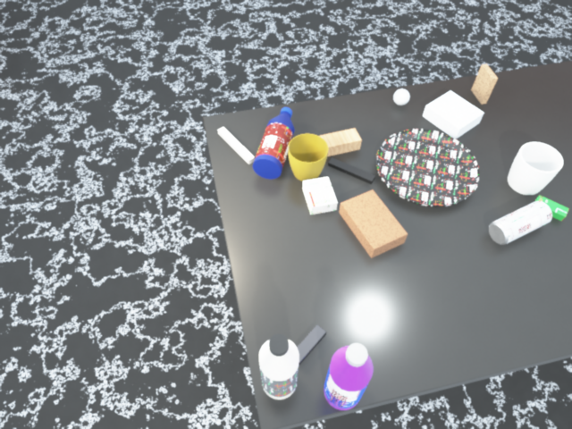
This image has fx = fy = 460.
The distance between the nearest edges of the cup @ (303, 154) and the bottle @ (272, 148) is 11mm.
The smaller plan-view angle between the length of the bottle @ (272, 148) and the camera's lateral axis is 77 degrees.
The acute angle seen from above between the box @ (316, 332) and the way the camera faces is 41 degrees.
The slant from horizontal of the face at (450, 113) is 0 degrees.
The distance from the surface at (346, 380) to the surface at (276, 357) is 110mm.
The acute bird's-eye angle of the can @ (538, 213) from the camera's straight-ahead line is 62 degrees.
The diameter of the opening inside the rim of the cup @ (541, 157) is 87mm.
